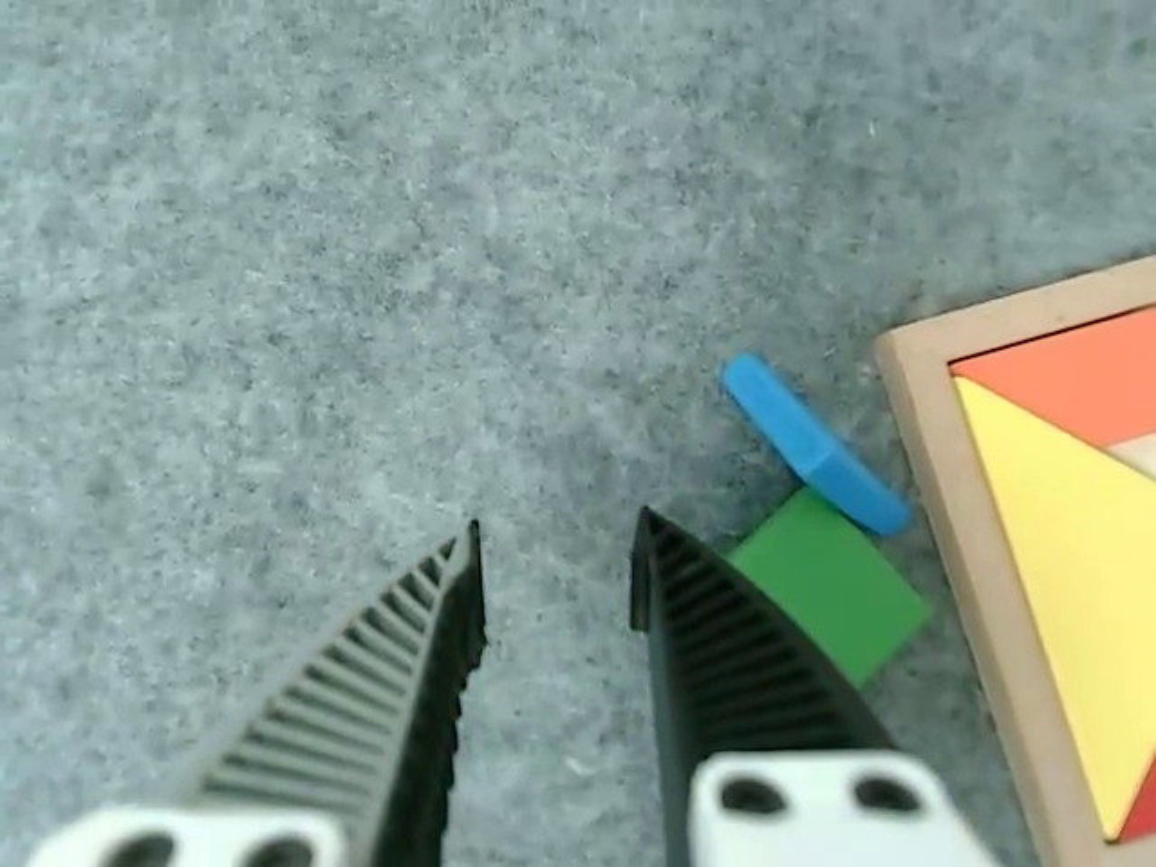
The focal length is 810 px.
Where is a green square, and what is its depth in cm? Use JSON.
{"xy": [808, 559], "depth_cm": 16.3}
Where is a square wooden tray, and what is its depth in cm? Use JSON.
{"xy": [916, 353], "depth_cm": 17.0}
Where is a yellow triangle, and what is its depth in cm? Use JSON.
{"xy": [1077, 510], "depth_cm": 16.7}
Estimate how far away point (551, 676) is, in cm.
17.1
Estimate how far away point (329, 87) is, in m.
0.183
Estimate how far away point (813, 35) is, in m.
0.189
